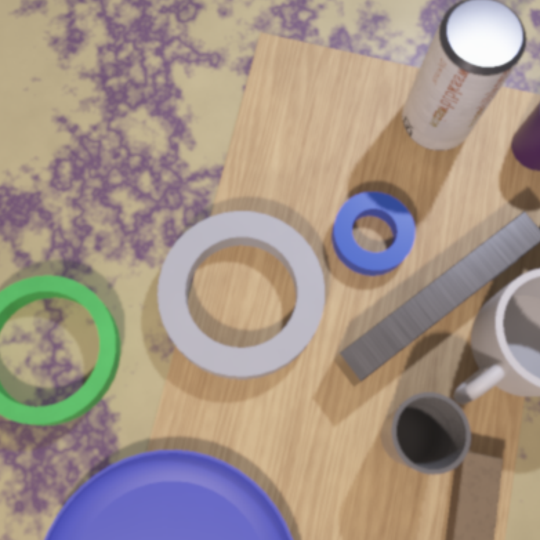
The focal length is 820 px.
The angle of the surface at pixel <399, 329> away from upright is 90 deg.
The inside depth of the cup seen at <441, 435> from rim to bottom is 66 millimeters.
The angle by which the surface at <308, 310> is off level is 0 deg.
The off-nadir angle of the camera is 13 deg.
